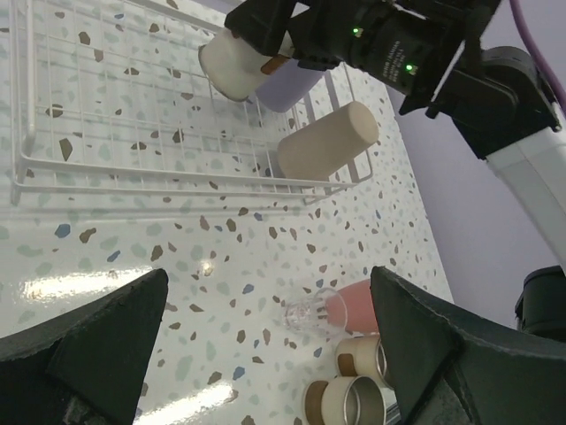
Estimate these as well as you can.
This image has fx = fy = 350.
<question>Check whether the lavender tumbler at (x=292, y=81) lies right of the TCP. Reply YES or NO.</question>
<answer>YES</answer>
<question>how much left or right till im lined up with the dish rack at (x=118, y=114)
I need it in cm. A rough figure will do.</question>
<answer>Left by 20 cm</answer>
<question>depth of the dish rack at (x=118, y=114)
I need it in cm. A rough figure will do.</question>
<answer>42 cm</answer>
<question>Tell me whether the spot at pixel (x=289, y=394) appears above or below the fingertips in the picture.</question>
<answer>Below</answer>
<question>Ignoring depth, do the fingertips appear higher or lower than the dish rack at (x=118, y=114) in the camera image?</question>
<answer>Lower</answer>
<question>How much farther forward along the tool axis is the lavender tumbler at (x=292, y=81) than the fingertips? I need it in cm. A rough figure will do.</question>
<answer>38 cm</answer>
